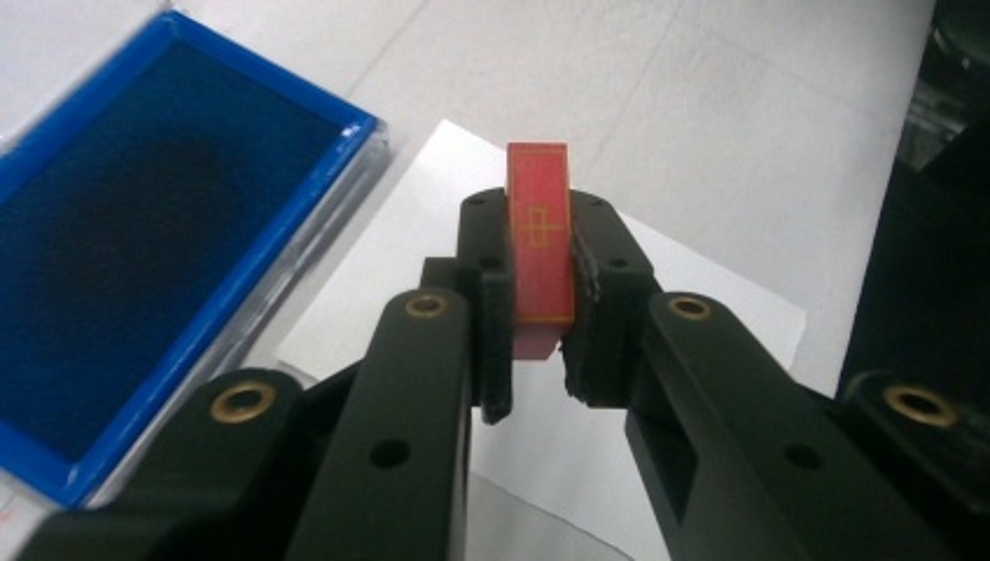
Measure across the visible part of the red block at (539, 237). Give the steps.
Real span ≈ 4.6 cm
Edge pixels: (536, 142), (545, 359)
Span in the image = √((545 - 536)² + (359 - 142)²) = 217 px
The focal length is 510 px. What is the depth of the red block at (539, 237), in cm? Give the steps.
Distance = focal length · real span / span in the image = 510 · 4.6 / 217 = 10.8 cm
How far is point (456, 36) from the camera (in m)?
0.201
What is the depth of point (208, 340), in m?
0.137
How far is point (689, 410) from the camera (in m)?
0.066
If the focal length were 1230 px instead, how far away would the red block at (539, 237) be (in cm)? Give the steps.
Distance = focal length · real span / span in the image = 1230 · 4.6 / 217 = 26.1 cm
